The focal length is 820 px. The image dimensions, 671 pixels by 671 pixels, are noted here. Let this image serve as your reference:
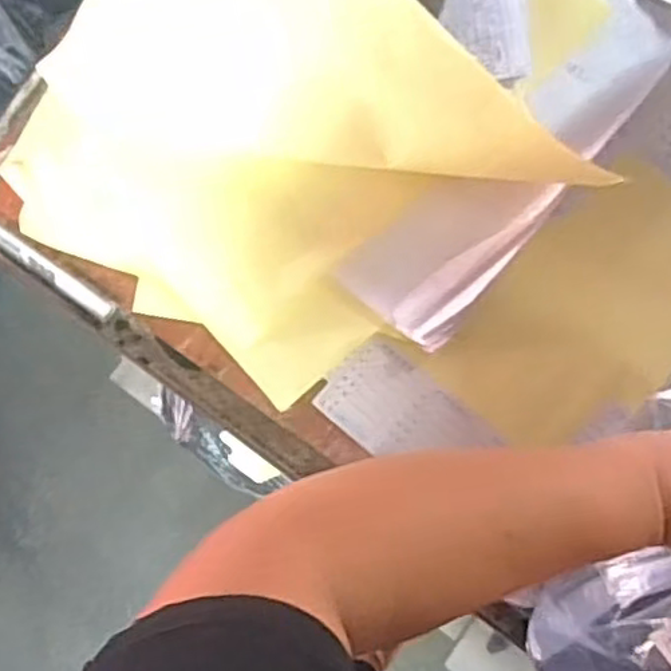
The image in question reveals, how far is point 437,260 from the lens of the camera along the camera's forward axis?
0.595 m

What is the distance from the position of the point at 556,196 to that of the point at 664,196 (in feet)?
0.269

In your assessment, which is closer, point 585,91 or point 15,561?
point 585,91

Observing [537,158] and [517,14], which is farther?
[517,14]

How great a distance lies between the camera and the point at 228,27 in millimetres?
569

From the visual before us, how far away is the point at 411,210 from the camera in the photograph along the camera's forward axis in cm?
59.4

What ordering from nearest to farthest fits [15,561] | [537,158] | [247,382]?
[537,158], [247,382], [15,561]

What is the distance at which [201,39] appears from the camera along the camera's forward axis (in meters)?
0.573

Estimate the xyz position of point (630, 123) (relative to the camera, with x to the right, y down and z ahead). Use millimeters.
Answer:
(203, -145, 630)

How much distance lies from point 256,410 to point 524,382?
0.187m

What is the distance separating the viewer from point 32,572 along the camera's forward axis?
120.8 centimetres

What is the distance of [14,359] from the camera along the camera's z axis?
4.066 feet

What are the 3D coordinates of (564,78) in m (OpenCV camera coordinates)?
(0.157, -0.177, 0.629)

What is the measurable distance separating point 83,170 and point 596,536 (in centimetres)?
41.9

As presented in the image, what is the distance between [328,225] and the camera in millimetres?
590

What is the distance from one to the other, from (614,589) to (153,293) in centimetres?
35.5

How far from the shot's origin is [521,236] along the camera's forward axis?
1.957 ft

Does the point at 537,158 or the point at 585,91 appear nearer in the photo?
the point at 537,158

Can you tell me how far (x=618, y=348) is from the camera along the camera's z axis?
2.108ft

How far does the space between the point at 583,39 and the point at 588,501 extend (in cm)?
39.3

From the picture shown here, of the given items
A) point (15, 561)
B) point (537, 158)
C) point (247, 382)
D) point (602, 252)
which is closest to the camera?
point (537, 158)

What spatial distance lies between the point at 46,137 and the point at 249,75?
15.3 centimetres

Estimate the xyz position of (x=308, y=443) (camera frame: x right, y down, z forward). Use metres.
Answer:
(-0.019, 0.077, 0.582)
